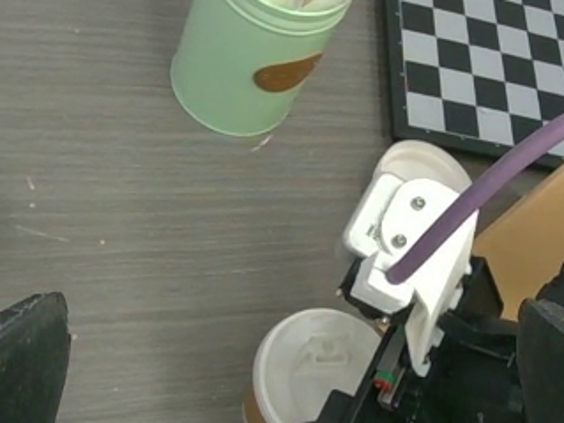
Query: I need to know if the surface at x=285, y=291 is closer than 0.3 m to the camera. True or false?
Result: False.
Query: Depth reading at the surface at x=60, y=153 (m)? Leave out the unit.
Result: 0.579
Query: camera to the surface at x=214, y=411 distance pls
Measure in m. Leave out the unit.
Result: 0.530
Query: Check if the surface at x=557, y=98 is closer to camera than the surface at x=393, y=195. True or false?
Result: False.
Query: Quick one: depth of the surface at x=85, y=360 (m)? Leave out the unit.
Result: 0.518
Query: how far away is the surface at x=46, y=146 from the camera in this shot
Measure in m. Leave out the unit.
Result: 0.578
Query: Could you tell me how far apart the surface at x=557, y=98 and the surface at x=46, y=146 really are (m)? Leave out the unit.
Result: 0.481
